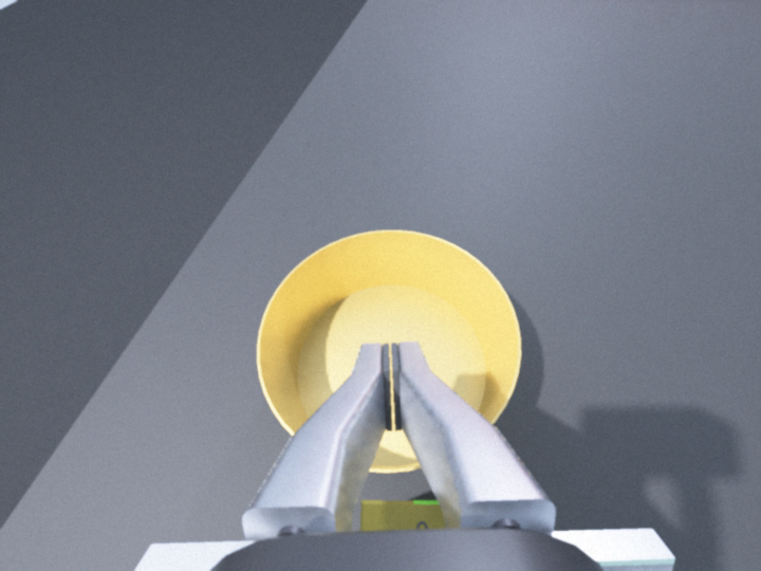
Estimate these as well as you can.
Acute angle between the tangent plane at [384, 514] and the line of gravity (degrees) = 90
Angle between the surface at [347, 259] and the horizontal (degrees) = 82
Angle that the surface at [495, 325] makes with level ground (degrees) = 82
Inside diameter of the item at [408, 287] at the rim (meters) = 0.127
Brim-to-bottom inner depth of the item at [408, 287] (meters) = 0.047
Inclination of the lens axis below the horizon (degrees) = 56
